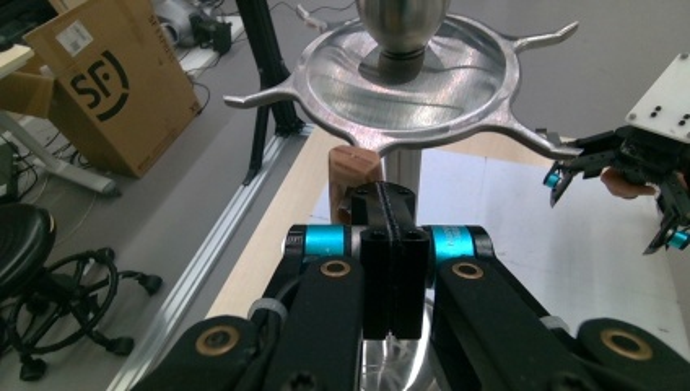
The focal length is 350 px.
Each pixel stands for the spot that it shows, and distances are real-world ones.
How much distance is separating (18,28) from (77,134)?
1.17 meters

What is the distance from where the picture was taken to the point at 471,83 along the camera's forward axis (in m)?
0.12

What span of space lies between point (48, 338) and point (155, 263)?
375 millimetres

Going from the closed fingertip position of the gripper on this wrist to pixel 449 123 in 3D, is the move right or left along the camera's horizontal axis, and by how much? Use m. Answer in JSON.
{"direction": "right", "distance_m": 0.024}

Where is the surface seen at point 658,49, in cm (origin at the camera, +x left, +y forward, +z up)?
(-155.6, 174.8, 72.5)

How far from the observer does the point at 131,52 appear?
4.602 ft

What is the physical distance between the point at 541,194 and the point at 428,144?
20.72 inches

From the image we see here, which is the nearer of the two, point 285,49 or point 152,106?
point 152,106

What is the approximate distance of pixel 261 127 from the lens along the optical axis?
1441 mm

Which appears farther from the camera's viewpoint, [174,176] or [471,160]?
[174,176]

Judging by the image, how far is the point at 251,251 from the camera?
0.56m

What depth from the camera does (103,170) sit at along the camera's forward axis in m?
1.62

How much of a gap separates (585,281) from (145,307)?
1.25 meters

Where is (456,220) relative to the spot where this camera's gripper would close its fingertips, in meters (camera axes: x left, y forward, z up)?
(-0.161, 0.430, -0.031)

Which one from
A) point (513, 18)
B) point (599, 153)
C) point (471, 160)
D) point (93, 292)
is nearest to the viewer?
point (599, 153)

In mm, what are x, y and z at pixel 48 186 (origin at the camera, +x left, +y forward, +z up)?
(1364, 1607, 41)

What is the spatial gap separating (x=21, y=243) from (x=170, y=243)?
19.42 inches

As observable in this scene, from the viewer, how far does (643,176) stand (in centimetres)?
37.0

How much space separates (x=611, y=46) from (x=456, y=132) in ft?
7.49

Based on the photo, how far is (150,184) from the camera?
154.4cm

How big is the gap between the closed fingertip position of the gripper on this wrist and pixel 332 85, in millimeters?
55

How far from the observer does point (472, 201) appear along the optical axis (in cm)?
56.3

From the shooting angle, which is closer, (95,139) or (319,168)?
(319,168)

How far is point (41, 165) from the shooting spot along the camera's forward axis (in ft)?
5.43

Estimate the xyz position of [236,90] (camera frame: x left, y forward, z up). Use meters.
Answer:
(0.590, 1.917, 0.571)

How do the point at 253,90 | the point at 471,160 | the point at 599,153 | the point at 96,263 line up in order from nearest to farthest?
the point at 599,153
the point at 471,160
the point at 96,263
the point at 253,90

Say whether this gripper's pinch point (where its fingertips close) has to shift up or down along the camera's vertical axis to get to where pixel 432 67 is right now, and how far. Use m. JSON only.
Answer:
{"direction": "up", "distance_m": 0.054}
